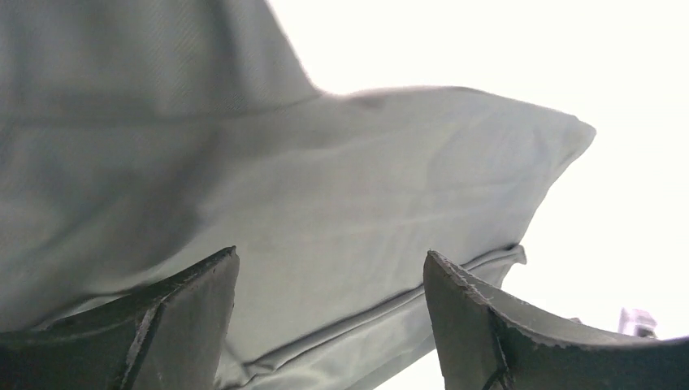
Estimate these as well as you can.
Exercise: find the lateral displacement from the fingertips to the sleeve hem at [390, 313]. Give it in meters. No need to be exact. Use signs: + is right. 0.04
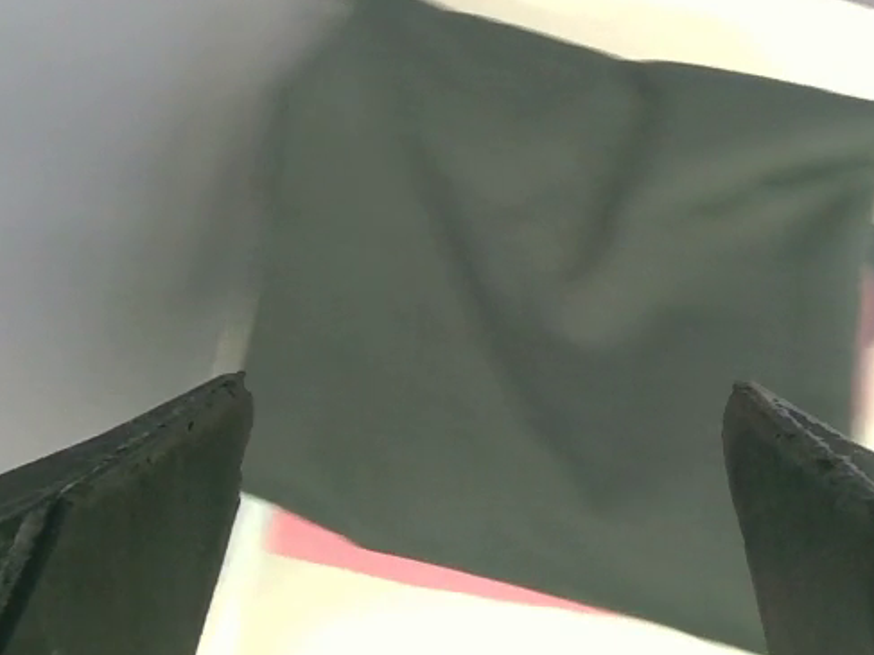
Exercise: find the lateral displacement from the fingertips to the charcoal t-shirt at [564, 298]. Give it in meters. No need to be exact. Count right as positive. 0.02
